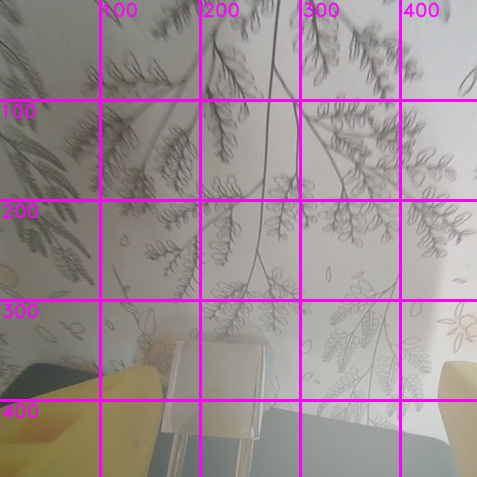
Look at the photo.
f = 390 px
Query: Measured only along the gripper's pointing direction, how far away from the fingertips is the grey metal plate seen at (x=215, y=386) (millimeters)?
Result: 13 millimetres forward.
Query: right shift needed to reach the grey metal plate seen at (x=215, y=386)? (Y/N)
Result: N
